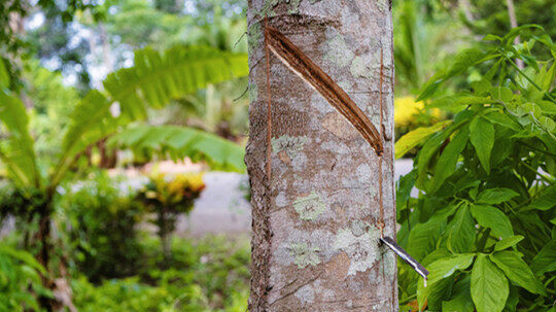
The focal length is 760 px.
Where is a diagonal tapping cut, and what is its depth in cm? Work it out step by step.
Pixel: (322, 85)
Edges: (265, 28), (382, 144)
Size in pixels = √((382 - 265)² + (144 - 28)²) = 165 px
Physical size ≈ 21.9 cm
Distance = focal length · physical size / size in pixels = 760 · 21.9 / 165 = 100.9 cm
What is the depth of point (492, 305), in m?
0.984
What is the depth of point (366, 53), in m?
1.012
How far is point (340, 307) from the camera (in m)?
0.995
